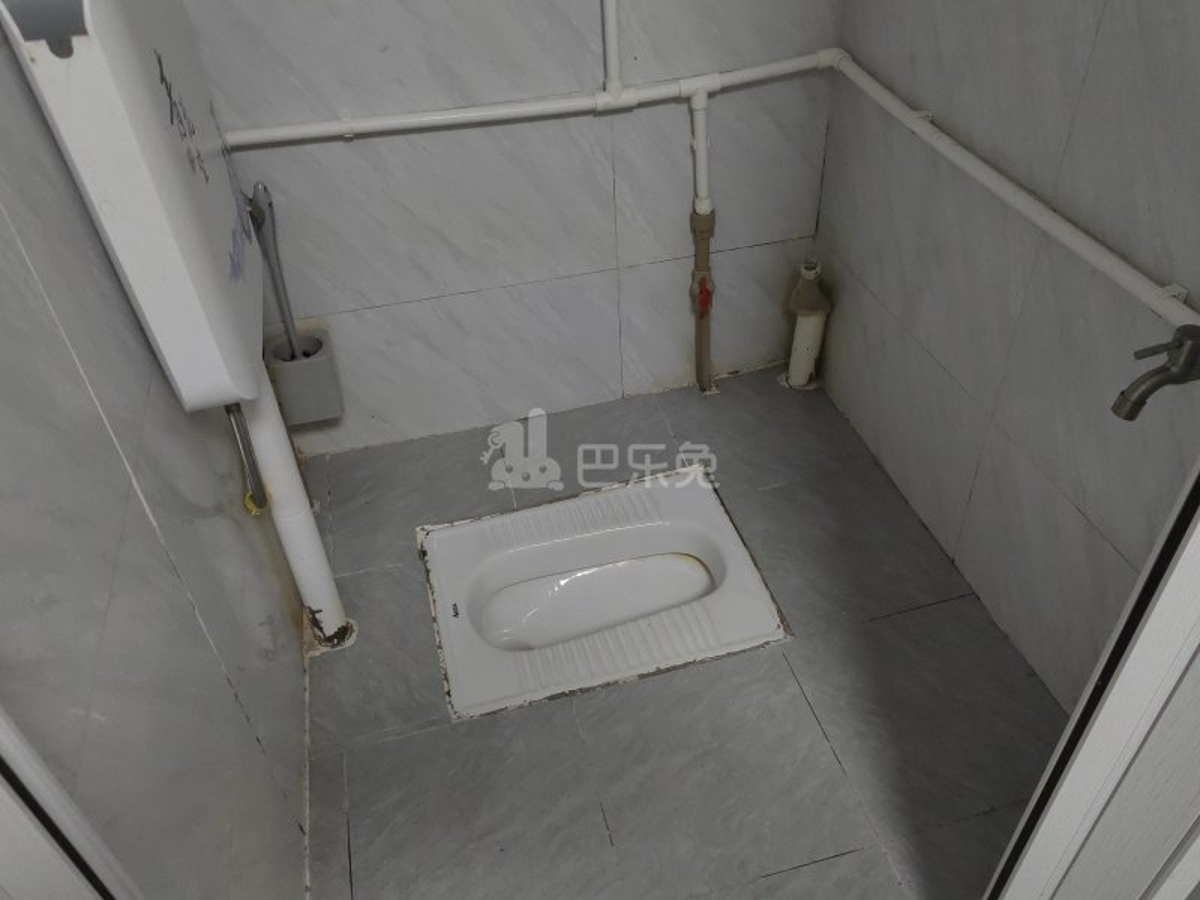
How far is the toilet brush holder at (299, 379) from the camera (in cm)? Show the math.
Endpoints: (298, 331), (320, 426)
Real size ≈ 15.6 cm
Size in pixels = √((320 - 298)² + (426 - 331)²) = 98 px
Focal length ≈ 940 px
Depth = focal length × real size / size in pixels = 940 × 15.6 / 98 = 149.6 cm
